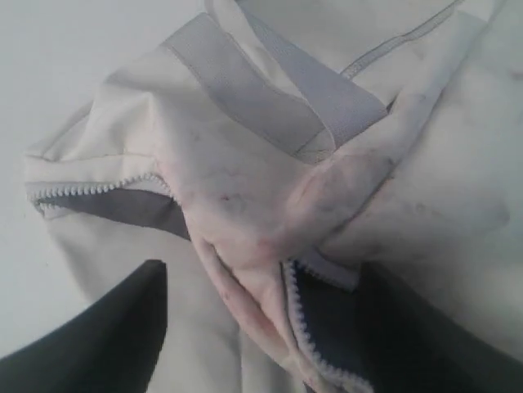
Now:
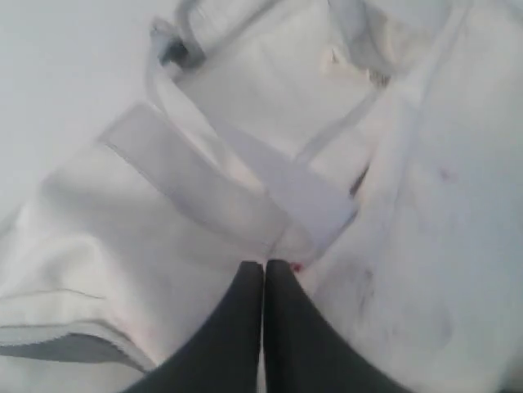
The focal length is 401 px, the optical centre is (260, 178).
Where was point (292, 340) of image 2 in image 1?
on the gripper
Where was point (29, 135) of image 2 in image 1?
[83, 48]
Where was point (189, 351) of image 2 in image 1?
on the gripper
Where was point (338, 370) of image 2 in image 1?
on the gripper
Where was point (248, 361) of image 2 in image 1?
on the gripper
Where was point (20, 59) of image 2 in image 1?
out of view
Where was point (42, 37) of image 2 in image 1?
out of view
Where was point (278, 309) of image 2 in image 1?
on the gripper
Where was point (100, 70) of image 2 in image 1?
out of view
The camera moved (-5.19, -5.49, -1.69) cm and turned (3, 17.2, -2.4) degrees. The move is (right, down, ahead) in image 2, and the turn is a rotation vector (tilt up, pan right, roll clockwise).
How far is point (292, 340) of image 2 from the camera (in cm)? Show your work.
In image 1: it moves with the camera, so can't triangulate
Depth ≈ 7.6 cm
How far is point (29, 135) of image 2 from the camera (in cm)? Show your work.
In image 1: (83, 48)
Lens distortion: small
Corrected for the turn = (83, 48) rotated by (-3, -17.2, 2.4) degrees = (-76, 35)
Parallax in x = -76 − 29 = -105 px
Pixels from centre = -76 − 260 = -336 px
Depth = (focal length × move right − pixels from centre × move ahead) ÷ parallax = (401 × (-5.19) − (-336) × (-1.69)) ÷ (-105) = (-2081.19 − 567.84) ÷ (-105) = -2649.03 ÷ (-105) = 25.2 cm
